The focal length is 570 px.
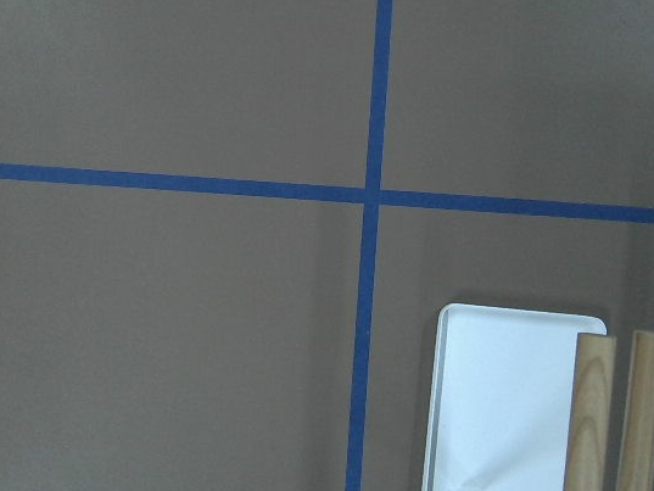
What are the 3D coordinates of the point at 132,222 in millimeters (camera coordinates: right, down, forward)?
(-127, -15, 364)

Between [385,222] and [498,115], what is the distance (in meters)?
0.10

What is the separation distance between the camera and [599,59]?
377 mm

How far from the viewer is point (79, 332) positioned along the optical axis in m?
0.36

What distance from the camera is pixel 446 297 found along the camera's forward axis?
0.37 meters

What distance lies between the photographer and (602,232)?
375 millimetres

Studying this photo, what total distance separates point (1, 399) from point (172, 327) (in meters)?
0.12

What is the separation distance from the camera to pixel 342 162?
1.213 feet

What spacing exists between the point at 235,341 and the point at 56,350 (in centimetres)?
11.6

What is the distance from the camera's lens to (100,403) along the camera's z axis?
361 millimetres

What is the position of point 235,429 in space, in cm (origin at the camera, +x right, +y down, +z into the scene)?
(-5.9, 11.9, 36.4)

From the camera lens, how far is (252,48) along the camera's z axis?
0.37 meters

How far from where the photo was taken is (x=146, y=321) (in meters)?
0.36

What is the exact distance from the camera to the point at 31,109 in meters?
0.36

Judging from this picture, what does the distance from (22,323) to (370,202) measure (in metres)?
0.24

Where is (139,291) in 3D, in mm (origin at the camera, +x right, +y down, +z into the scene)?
(-122, 30, 363)

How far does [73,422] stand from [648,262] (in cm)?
38.8

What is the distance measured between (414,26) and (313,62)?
70mm
